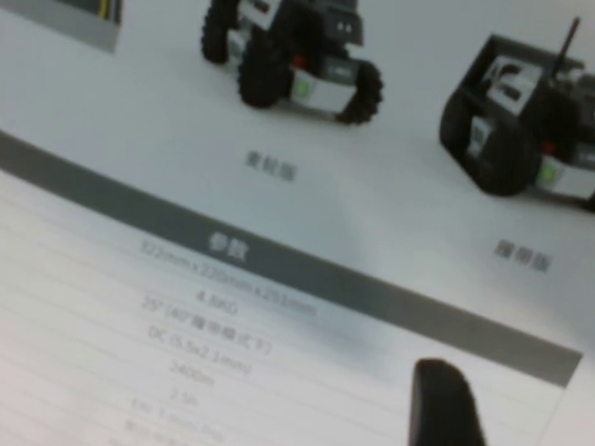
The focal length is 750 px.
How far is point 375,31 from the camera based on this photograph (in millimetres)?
127

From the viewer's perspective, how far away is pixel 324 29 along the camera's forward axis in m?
0.124

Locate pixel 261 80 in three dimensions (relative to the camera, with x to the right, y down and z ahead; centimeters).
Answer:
(-0.6, -2.5, 13.0)

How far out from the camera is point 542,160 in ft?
0.414

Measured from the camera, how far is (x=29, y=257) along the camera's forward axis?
0.155 meters

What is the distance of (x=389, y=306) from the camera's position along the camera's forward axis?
0.139 meters

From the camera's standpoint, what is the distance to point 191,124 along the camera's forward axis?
0.138m

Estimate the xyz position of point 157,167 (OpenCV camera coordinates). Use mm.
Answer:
(-27, -11, 142)

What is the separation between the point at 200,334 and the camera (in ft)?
0.487

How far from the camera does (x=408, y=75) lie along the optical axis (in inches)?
5.02

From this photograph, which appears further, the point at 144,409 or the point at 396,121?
the point at 144,409

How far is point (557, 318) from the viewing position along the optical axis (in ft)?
0.443

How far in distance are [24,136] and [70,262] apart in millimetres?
27

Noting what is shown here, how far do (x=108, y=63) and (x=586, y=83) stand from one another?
84 mm

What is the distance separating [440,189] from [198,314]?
0.173 ft

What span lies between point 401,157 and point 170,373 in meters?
0.064

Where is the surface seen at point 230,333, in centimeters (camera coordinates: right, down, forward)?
(-1.3, 2.2, 14.7)

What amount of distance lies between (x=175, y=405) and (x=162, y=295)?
0.024 metres

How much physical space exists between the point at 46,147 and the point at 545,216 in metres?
0.095
